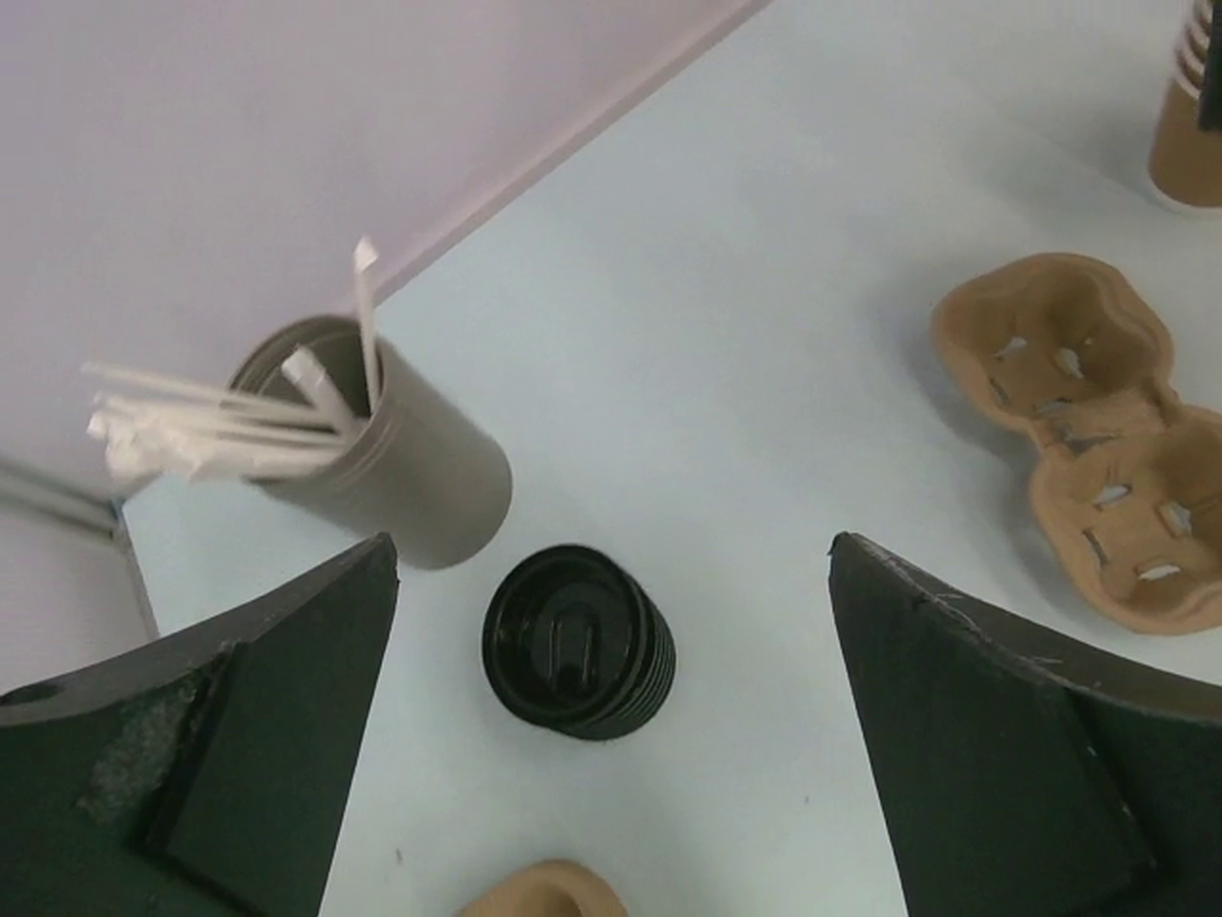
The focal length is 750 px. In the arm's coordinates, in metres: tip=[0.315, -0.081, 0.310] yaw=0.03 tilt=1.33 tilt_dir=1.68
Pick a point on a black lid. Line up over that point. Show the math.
Black lid: pixel (579, 650)
Going straight down, the gripper lands at: (787, 715)
Error right in the picture ≈ -0.092 m
Error up in the picture ≈ 0.027 m
Picture right, in the arm's axes = (cos(yaw), sin(yaw)) = (cos(0.03), sin(0.03)) = (1.000, 0.030)
Picture up, in the arm's axes = (-sin(yaw), cos(yaw)) = (-0.030, 1.000)
Move = error right × picture right + error up × picture up = -0.092 × (1.000, 0.030) + 0.027 × (-0.030, 1.000) = (-0.093, 0.024) m
New position = tip + move = (0.315, -0.081) + (-0.093, 0.024) = (0.222, -0.057) m
Distance to move = √((-0.093)² + 0.024²) = 0.096 m
Lined up before the move (within 0.02 m)? 0.096 ≥ 0.02, so no
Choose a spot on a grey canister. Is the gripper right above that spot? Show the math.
Grey canister: pixel (422, 476)
Going straight down, the gripper lands at: (787, 715)
Error right in the picture ≈ -0.178 m
Error up in the picture ≈ 0.125 m
Picture right, in the arm's axes = (cos(yaw), sin(yaw)) = (cos(0.03), sin(0.03)) = (1.000, 0.030)
Picture up, in the arm's axes = (-sin(yaw), cos(yaw)) = (-0.030, 1.000)
Move = error right × picture right + error up × picture up = -0.178 × (1.000, 0.030) + 0.125 × (-0.030, 1.000) = (-0.182, 0.120) m
New position = tip + move = (0.315, -0.081) + (-0.182, 0.120) = (0.133, 0.039) m
Distance to move = √((-0.182)² + 0.120²) = 0.218 m
Lined up (within 0.02 m)? 0.218 ≥ 0.02, so no
